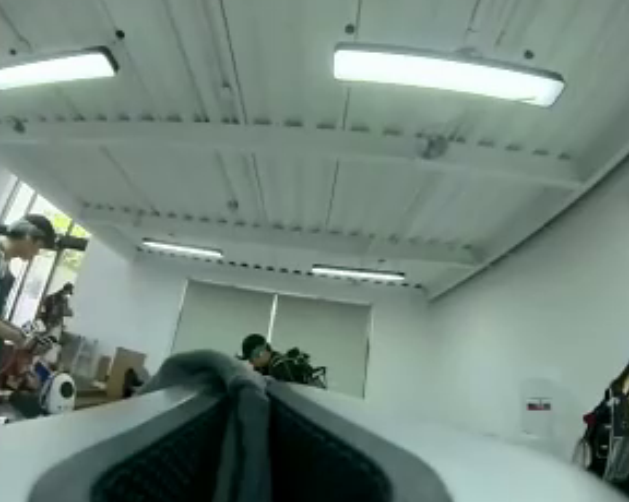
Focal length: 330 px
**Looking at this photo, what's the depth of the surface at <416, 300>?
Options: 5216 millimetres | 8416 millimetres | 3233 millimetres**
5216 millimetres

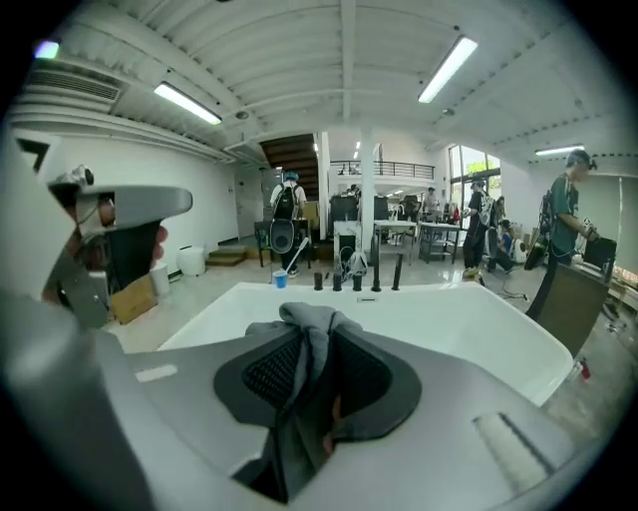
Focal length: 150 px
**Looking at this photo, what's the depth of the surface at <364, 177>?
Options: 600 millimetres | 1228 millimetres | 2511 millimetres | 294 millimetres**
2511 millimetres

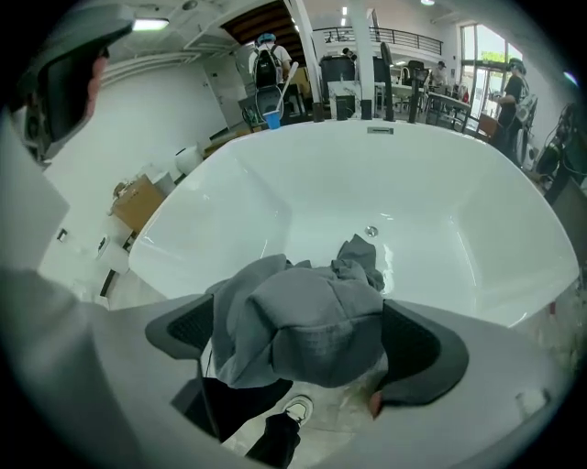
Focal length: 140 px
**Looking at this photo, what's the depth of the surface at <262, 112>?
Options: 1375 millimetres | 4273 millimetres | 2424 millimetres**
1375 millimetres

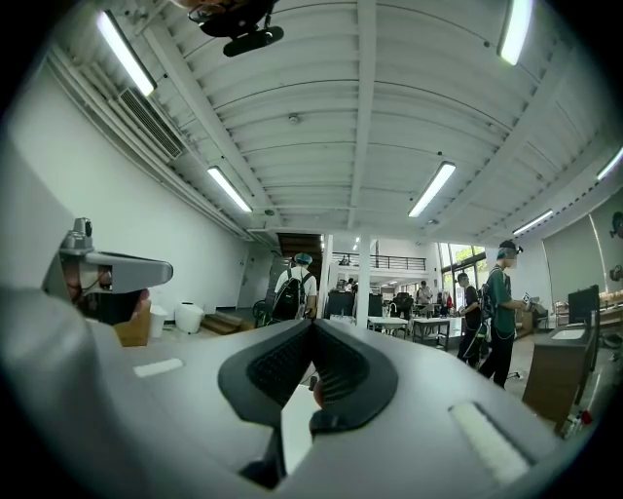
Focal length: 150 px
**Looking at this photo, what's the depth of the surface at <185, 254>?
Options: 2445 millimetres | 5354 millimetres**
2445 millimetres

